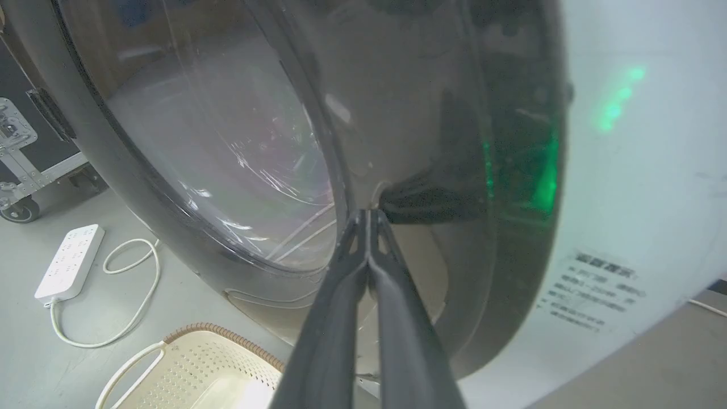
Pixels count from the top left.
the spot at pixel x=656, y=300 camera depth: 10.2 cm
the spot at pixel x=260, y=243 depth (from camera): 32.0 cm
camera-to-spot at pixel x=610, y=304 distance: 11.4 cm
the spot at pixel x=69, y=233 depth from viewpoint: 78.7 cm
